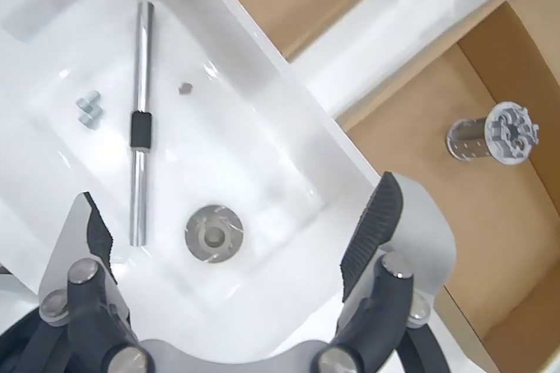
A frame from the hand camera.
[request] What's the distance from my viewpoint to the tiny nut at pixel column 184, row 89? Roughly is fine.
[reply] The tiny nut at pixel column 184, row 89 appears at a camera distance of 0.28 m.
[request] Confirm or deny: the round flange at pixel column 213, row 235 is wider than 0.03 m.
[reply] yes
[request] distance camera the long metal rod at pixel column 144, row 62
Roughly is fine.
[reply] From where the picture was taken, the long metal rod at pixel column 144, row 62 is about 0.27 m away.
